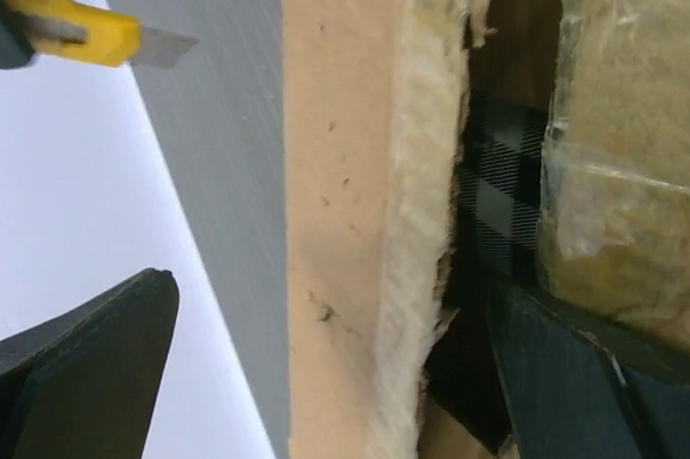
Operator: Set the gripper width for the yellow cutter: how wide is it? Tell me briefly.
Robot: 1.9cm, roughly.
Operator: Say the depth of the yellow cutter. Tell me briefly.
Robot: Maybe 18.3cm.
